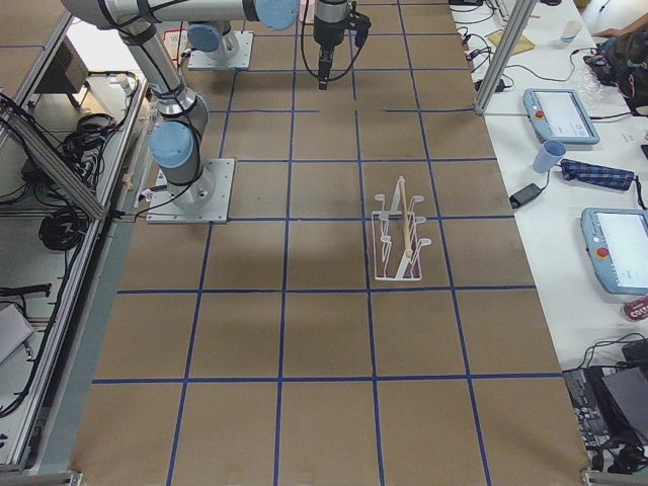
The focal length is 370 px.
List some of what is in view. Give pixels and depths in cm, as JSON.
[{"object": "blue cup on desk", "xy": [551, 152], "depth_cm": 130.3}, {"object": "aluminium frame post", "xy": [519, 20], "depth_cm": 109.8}, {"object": "black power adapter", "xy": [532, 189], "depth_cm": 130.1}, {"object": "blue plaid folded umbrella", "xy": [574, 171], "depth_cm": 132.5}, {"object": "white wire cup rack", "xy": [396, 244], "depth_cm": 112.6}]
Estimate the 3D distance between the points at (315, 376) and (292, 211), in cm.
50.7
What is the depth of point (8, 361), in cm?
159.5
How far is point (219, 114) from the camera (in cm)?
140.7
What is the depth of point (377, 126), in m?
1.381
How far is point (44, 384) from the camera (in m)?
1.585
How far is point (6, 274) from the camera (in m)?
1.793
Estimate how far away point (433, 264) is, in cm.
109.8
